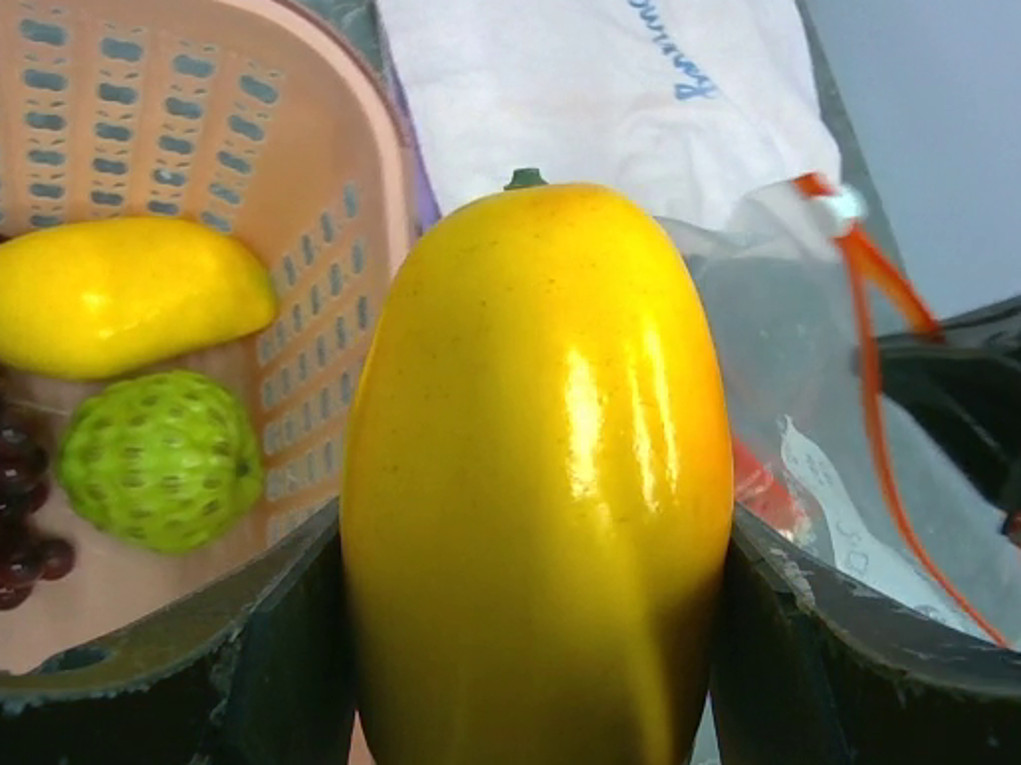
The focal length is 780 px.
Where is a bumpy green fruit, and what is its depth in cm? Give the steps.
Location: (161, 454)
Edges: (142, 377), (177, 551)
Size in the image = √((177 - 142)² + (551 - 377)²) = 177 px
Real size ≈ 7.0 cm
Depth = focal length × real size / size in the image = 780 × 7.0 / 177 = 30.8 cm
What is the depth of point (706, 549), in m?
0.102
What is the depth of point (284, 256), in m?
0.340
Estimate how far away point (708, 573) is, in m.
0.103
